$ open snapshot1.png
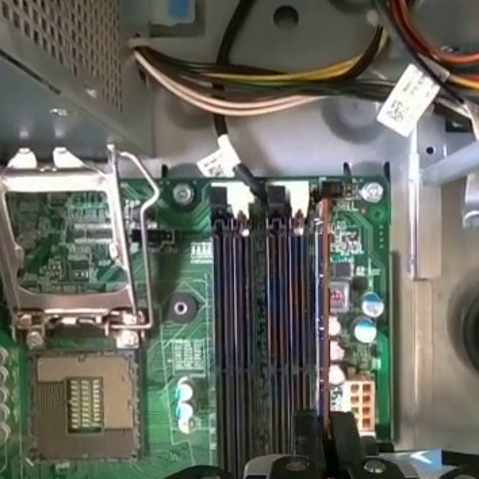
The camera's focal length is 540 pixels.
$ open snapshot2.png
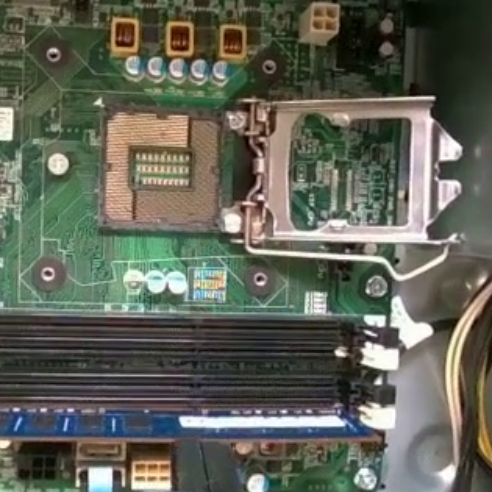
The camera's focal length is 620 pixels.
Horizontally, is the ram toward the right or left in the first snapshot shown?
right
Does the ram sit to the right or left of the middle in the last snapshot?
left
